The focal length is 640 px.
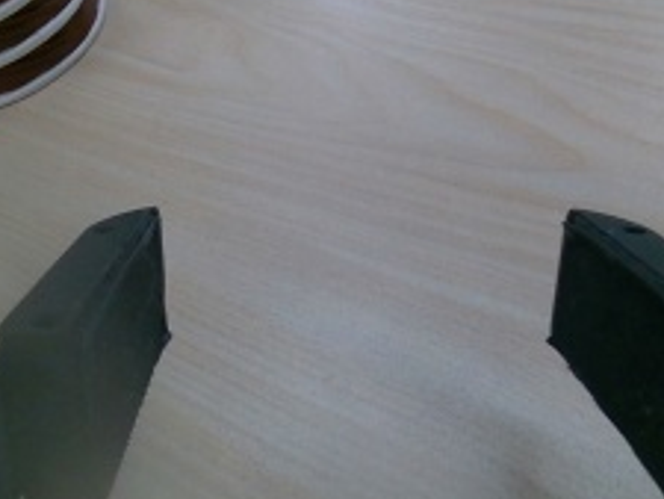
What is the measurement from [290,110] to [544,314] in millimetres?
95

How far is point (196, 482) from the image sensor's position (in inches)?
5.46

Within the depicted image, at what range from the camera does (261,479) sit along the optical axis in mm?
138

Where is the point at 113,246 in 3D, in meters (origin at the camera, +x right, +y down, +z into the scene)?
(-0.030, 0.000, 0.086)

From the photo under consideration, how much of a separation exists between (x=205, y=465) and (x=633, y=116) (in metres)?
0.143

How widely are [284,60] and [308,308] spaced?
9.1 centimetres

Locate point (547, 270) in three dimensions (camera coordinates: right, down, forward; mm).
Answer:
(51, 5, 156)

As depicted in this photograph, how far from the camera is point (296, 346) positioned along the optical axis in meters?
0.153

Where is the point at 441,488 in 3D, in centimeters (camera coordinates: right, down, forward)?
(2.2, 4.8, 13.3)

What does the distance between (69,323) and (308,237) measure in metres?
0.103

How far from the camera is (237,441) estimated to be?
5.61 inches

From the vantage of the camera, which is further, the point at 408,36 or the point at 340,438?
the point at 408,36

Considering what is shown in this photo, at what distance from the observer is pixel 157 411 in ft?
0.486

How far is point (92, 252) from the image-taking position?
85 millimetres

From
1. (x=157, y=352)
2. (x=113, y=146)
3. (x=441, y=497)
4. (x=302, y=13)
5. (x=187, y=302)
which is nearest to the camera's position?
(x=157, y=352)

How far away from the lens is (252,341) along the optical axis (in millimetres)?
155

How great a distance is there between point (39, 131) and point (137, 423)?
10.9 cm

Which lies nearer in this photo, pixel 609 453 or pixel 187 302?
pixel 609 453

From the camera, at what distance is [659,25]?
19.5 cm

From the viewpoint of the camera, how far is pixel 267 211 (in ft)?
0.574

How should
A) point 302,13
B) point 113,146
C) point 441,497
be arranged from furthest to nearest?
point 302,13 > point 113,146 > point 441,497

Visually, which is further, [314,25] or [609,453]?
[314,25]

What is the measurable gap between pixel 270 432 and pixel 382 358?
0.030 metres
